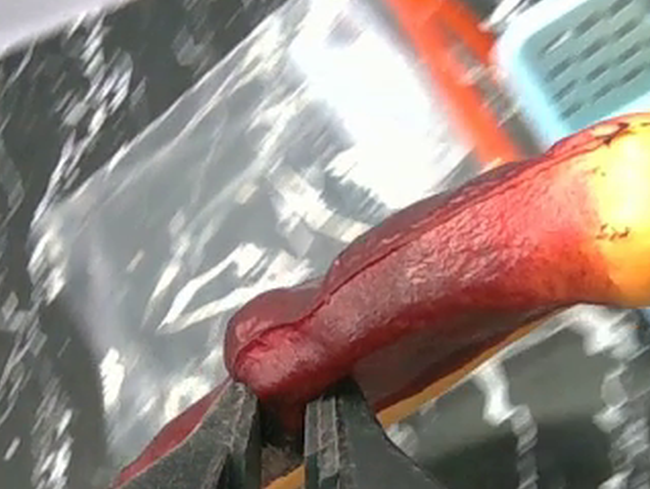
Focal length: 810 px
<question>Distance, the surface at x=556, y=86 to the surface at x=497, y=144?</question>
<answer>The distance of the surface at x=556, y=86 from the surface at x=497, y=144 is about 5.8 cm.</answer>
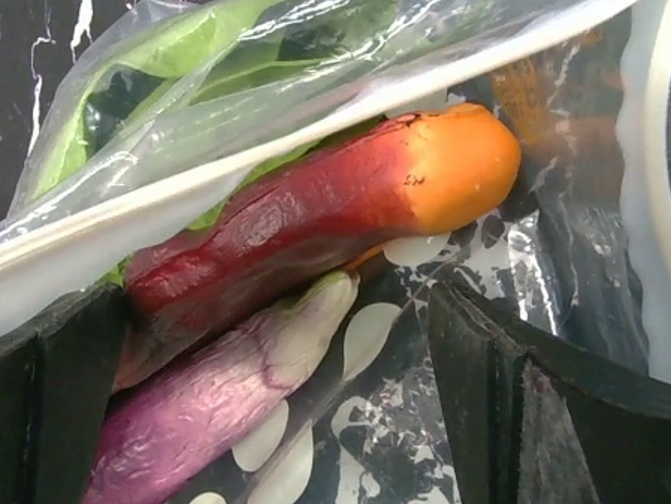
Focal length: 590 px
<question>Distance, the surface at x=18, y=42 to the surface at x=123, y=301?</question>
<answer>The distance of the surface at x=18, y=42 from the surface at x=123, y=301 is about 26.3 cm.</answer>
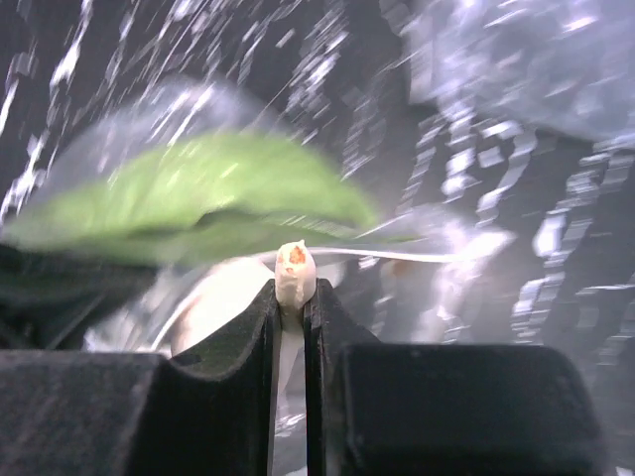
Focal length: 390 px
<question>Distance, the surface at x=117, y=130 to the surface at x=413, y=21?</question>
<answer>The distance of the surface at x=117, y=130 from the surface at x=413, y=21 is about 22.3 cm.</answer>
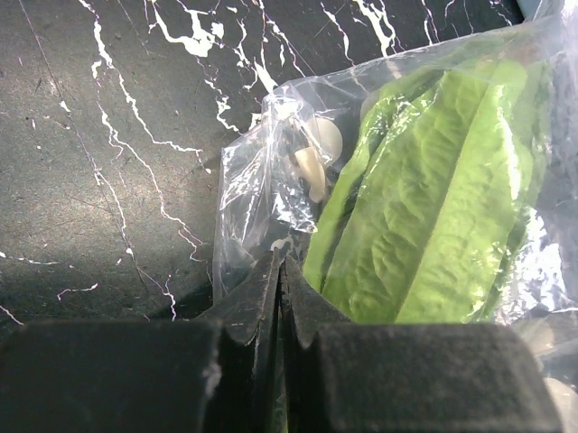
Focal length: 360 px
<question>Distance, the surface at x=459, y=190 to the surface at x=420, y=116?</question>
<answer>The distance of the surface at x=459, y=190 from the surface at x=420, y=116 is about 3.8 cm.</answer>
